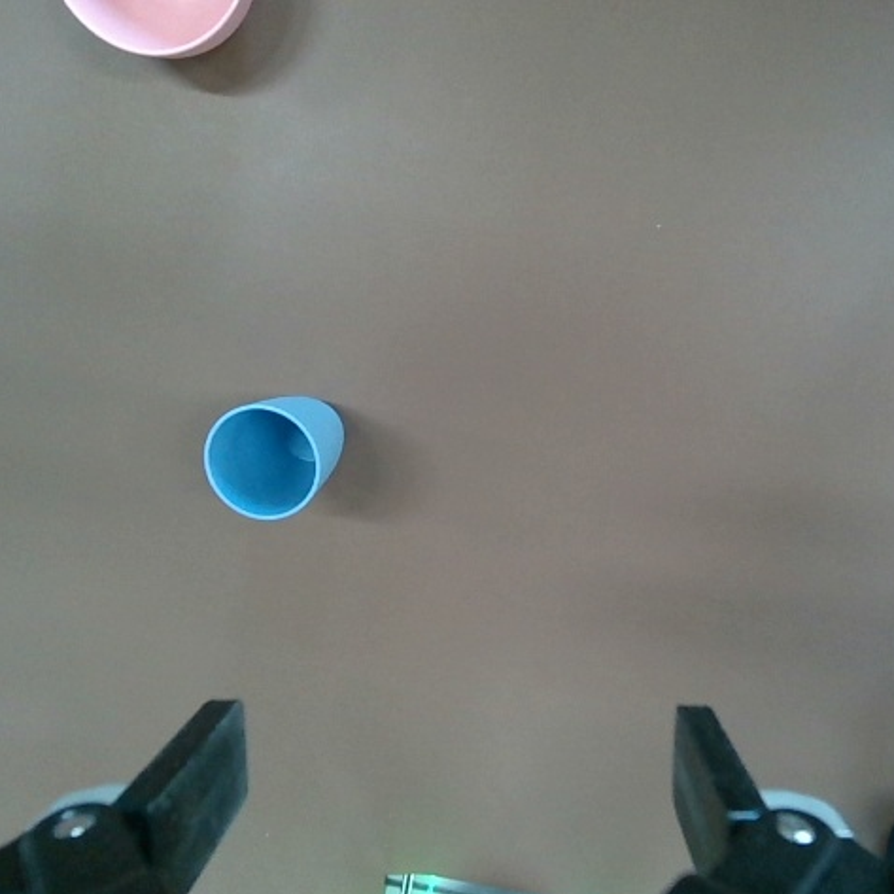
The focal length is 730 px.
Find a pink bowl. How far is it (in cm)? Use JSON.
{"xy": [184, 33], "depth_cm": 49.8}
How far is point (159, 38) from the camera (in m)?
0.49
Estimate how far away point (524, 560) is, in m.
0.60
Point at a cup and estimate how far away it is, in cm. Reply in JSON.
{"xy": [273, 448], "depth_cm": 56.3}
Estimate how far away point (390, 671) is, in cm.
63.5
